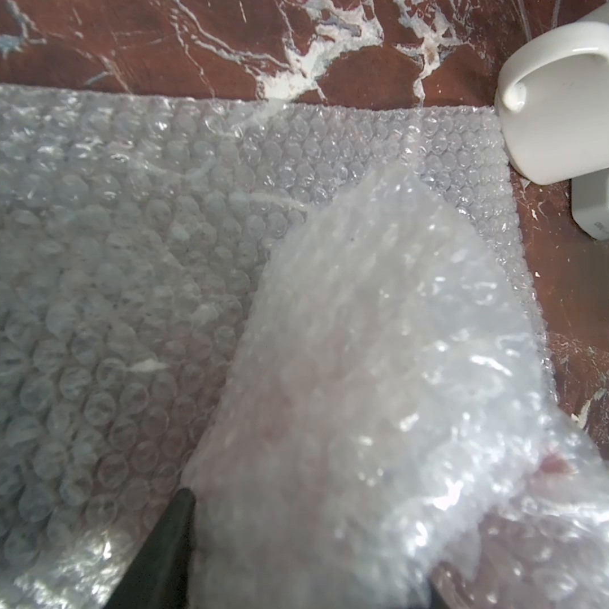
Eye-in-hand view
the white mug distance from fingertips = 254 mm
